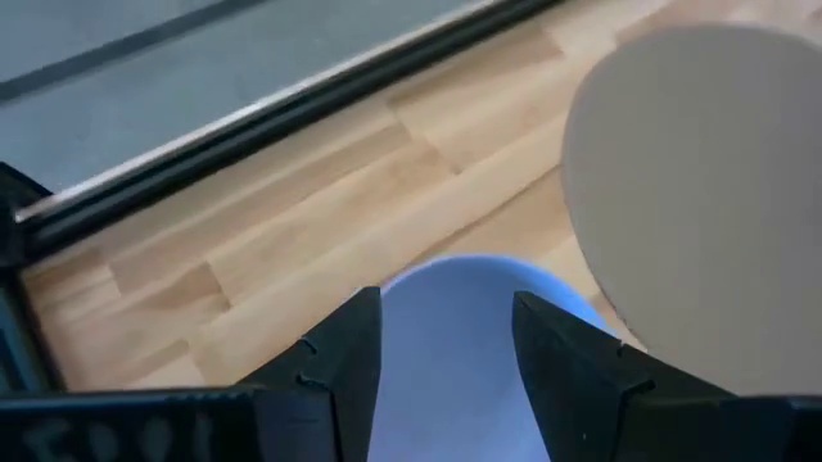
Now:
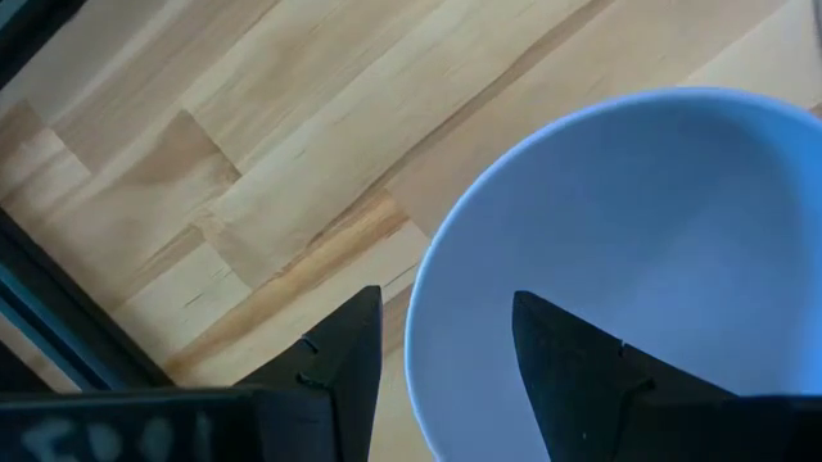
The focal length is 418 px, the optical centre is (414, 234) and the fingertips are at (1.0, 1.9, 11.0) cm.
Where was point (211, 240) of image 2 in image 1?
[193, 353]
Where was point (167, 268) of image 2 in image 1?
[150, 372]
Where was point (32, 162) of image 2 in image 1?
[81, 285]
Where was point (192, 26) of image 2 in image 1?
[228, 215]
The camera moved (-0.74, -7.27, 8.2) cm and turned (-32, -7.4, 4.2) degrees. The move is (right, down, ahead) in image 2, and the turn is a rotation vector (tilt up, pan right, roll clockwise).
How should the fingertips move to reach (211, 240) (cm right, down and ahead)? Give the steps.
In image 1: (193, 353)
Lens distortion: small
Corrected for the turn = (193, 353) rotated by (32, 7.4, -4.2) degrees = (260, 127)
Parallax in y = 127 - 240 = -113 px
Pixels from centre = 127 - 234 = -107 px
Depth = (focal length * move down - pixels from centre * move ahead) / parallax = (418 * (-7.27) - (-107) * 8.2) / (-113) = (-3038.86 - (-877.4)) / (-113) = -2161.46 / (-113) = 19.1 cm
Right of the camera = (x - centre x) * depth / focal length = (211 - 414) * 19.1 / 418 = -9.3 cm
Down from the camera = (y - centre y) * depth / focal length = (240 - 234) * 19.1 / 418 = 0.3 cm
Offset = (right, down, depth) - fingertips = (-9.3, 0.3, 19.1) - (1.0, 1.9, 11.0) = (-10.3, -1.6, 8.1) cm
Would closing now pinch that exact spot? no
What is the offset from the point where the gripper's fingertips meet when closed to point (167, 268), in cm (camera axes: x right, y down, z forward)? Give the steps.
In image 1: (150, 372)
Lens distortion: small
Corrected for the turn = (150, 372) rotated by (32, 7.4, -4.2) degrees = (229, 146)
Parallax in y = 146 - 268 = -122 px
Pixels from centre = 146 - 234 = -88 px
Depth = (focal length * move down - pixels from centre * move ahead) / parallax = (418 * (-7.27) - (-88) * 8.2) / (-122) = (-3038.86 - (-721.6)) / (-122) = -2317.26 / (-122) = 19.0 cm
Right of the camera: about -11.4 cm
Down from the camera: about 1.6 cm
Offset = (right, down, depth) - fingertips = (-11.4, 1.6, 19.0) - (1.0, 1.9, 11.0) = (-12.4, -0.3, 8.0) cm
Would closing now pinch that exact spot? no
